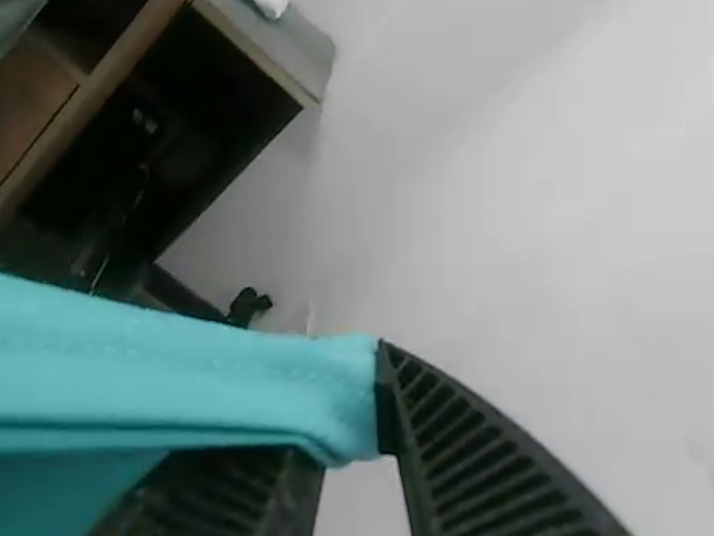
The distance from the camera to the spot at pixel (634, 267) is 27.1 inches.
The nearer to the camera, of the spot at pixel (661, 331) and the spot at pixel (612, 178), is the spot at pixel (661, 331).
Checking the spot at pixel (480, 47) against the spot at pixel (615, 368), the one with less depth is the spot at pixel (615, 368).
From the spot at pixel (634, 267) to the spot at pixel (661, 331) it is 3.9 inches.
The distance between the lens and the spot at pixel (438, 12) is 56.8 inches.
